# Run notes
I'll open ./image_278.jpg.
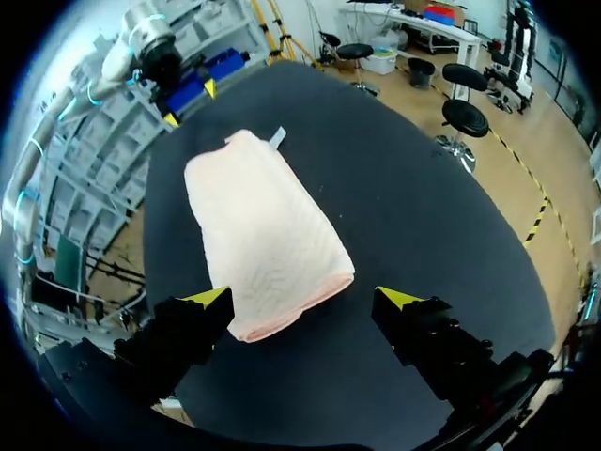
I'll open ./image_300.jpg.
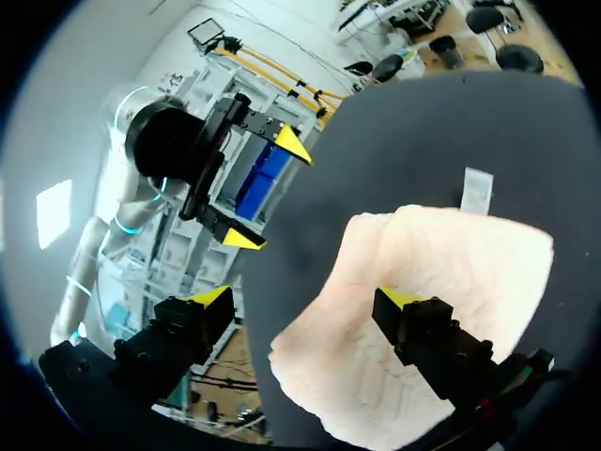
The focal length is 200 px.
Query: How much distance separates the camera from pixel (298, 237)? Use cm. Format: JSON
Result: {"result_cm": 41.1}
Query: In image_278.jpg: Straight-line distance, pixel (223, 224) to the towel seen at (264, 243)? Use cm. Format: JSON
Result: {"result_cm": 8.9}
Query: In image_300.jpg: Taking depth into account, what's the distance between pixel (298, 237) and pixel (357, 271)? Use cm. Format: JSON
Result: {"result_cm": 25.5}
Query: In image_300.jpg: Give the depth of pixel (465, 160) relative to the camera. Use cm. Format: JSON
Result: {"result_cm": 16.3}
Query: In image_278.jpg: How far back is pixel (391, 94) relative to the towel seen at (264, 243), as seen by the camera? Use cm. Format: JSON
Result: {"result_cm": 104.1}
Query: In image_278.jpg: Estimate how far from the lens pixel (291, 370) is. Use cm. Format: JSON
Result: {"result_cm": 21.3}
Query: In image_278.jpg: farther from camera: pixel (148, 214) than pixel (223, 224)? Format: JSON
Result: {"result": true}
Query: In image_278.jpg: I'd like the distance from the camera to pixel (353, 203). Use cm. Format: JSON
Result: {"result_cm": 28.2}
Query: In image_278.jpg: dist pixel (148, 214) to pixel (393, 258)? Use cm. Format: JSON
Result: {"result_cm": 62.8}
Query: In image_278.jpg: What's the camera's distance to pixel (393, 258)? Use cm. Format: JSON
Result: {"result_cm": 23.6}
